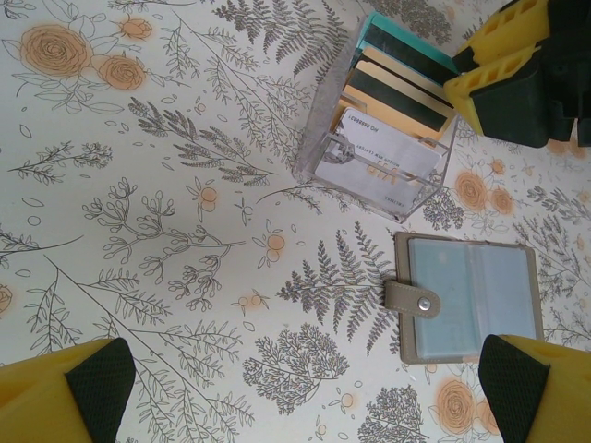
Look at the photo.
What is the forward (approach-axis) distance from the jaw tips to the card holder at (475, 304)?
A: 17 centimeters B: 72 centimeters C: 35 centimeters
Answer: A: 17 centimeters
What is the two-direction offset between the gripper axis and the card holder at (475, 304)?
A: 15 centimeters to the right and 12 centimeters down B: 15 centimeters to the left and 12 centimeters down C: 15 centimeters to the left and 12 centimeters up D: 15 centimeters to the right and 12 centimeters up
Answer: A: 15 centimeters to the right and 12 centimeters down
